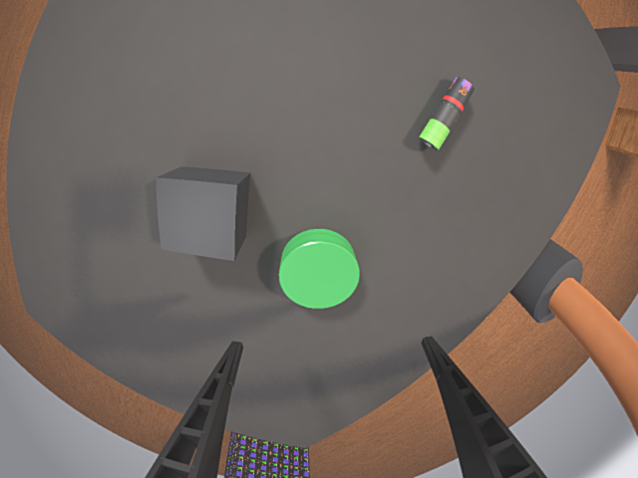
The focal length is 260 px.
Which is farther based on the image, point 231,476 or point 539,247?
point 231,476

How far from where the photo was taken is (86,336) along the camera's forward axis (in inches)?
8.68

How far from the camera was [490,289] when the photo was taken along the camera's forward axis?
0.671ft

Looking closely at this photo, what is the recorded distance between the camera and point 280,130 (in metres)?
0.142

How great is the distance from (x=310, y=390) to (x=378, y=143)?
0.850 ft

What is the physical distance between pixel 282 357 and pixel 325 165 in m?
0.179

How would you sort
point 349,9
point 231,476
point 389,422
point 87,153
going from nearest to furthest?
point 349,9
point 87,153
point 231,476
point 389,422

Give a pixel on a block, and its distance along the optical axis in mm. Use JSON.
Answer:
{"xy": [202, 211], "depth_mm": 127}

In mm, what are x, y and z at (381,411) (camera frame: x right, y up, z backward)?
(439, -1218, -1485)

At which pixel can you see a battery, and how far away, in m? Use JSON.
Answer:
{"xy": [447, 114], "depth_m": 0.126}

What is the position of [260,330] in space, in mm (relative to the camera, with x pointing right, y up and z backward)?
(-51, -79, -209)

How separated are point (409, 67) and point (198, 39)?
13.1 centimetres

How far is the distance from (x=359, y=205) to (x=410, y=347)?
0.522 ft

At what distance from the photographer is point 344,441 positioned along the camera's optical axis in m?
1.737

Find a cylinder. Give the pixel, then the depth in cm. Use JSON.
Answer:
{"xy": [318, 269], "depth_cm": 16.0}

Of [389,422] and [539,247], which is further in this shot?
[389,422]

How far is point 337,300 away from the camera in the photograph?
171 millimetres

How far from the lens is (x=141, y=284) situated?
18.5 cm

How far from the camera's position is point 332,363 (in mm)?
234

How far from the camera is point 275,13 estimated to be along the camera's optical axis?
0.356 ft
